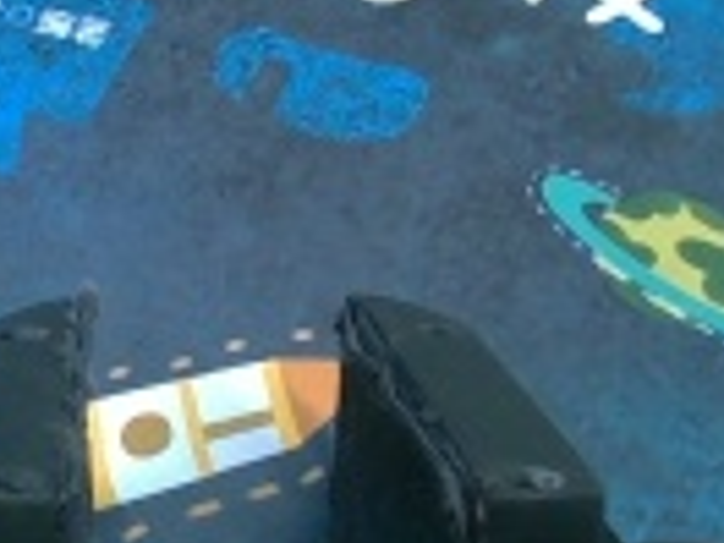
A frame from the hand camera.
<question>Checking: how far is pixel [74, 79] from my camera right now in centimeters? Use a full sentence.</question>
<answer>The photo places pixel [74, 79] at a depth of 13.6cm.</answer>
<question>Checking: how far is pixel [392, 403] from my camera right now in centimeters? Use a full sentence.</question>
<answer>The photo places pixel [392, 403] at a depth of 8.3cm.</answer>
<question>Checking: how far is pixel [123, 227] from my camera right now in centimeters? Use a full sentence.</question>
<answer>The photo places pixel [123, 227] at a depth of 12.6cm.</answer>
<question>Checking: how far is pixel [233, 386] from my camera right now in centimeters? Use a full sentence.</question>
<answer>The photo places pixel [233, 386] at a depth of 11.8cm.</answer>
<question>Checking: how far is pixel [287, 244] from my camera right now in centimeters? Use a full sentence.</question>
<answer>The photo places pixel [287, 244] at a depth of 12.8cm.</answer>
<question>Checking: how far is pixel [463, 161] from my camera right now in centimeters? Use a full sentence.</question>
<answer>The photo places pixel [463, 161] at a depth of 13.6cm.</answer>
